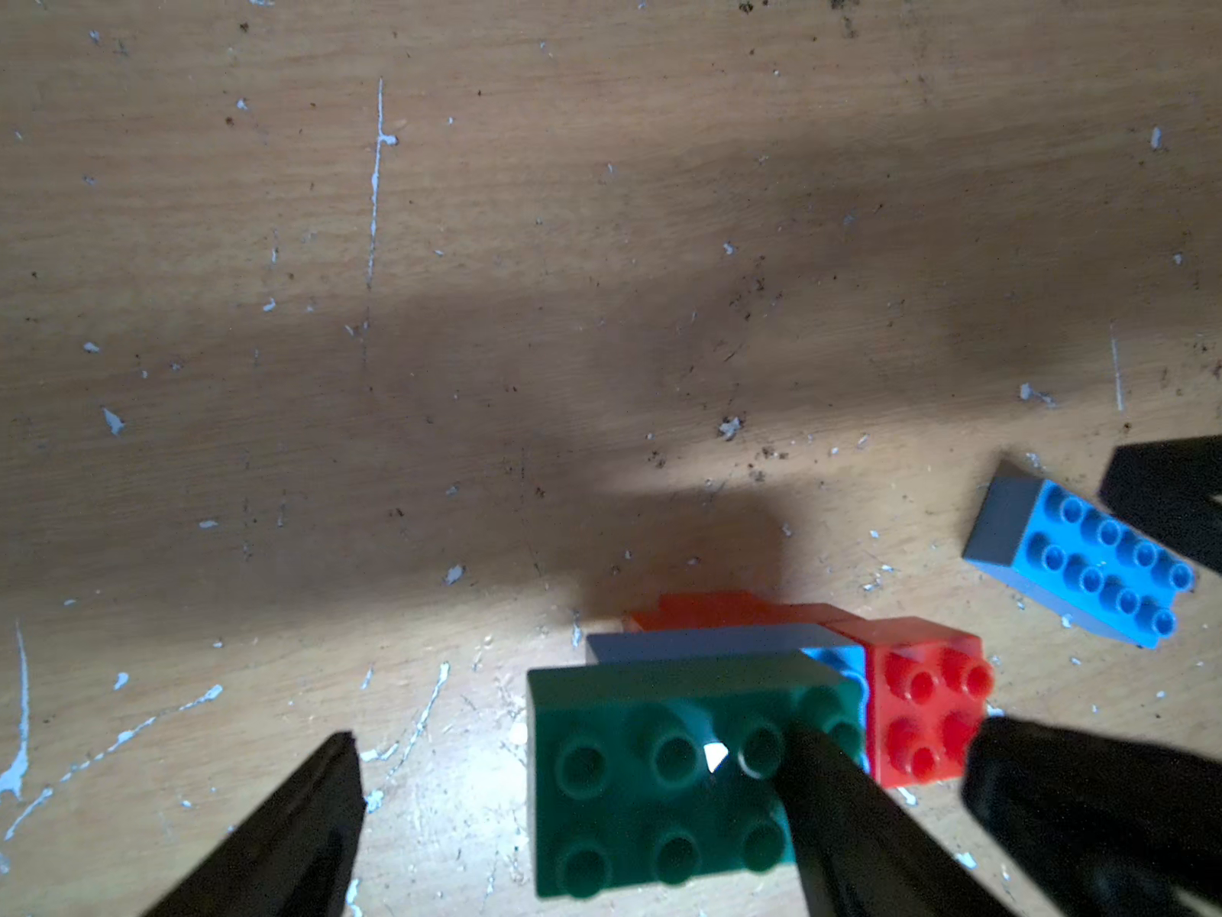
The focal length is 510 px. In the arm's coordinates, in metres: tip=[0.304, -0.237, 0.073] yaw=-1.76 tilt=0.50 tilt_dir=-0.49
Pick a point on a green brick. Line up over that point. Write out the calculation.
Green brick: at (634, 816)
Where the gripper would land: (560, 754)
Gap right in the image ~ 0.008 m
Gap up in the image ~ 0.001 m
Image right, in the arm's axes = (cos(yaw), sin(yaw)) = (cos(-1.76), sin(-1.76)) = (-0.188, -0.982)
Image up, in the arm's axes = (-sin(yaw), cos(yaw)) = (0.982, -0.188)
Move = gap right * image right + gap up * image up = 0.008 * (-0.188, -0.982) + 0.001 * (0.982, -0.188) = (-0.001, -0.008) m
New position = tip + move = (0.304, -0.237) + (-0.001, -0.008) = (0.303, -0.245) m
Distance to move = sqrt((-0.001)**2 + (-0.008)**2) = 0.008 m
Lined up before the move (within 0.02 m)? 0.008 < 0.02, so yes
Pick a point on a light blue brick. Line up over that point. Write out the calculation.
Light blue brick: at (1046, 542)
Where the gripper would land: (560, 754)
Gap right in the image ~ 0.158 m
Gap up in the image ~ 0.028 m
Image right, in the arm's axes = (cos(yaw), sin(yaw)) = (cos(-1.76), sin(-1.76)) = (-0.188, -0.982)
Image up, in the arm's axes = (-sin(yaw), cos(yaw)) = (0.982, -0.188)
Move = gap right * image right + gap up * image up = 0.158 * (-0.188, -0.982) + 0.028 * (0.982, -0.188) = (-0.002, -0.160) m
New position = tip + move = (0.304, -0.237) + (-0.002, -0.160) = (0.302, -0.397) m
Distance to move = sqrt((-0.002)**2 + (-0.160)**2) = 0.160 m
Lined up before the move (within 0.02 m)? 0.160 >= 0.02, so no
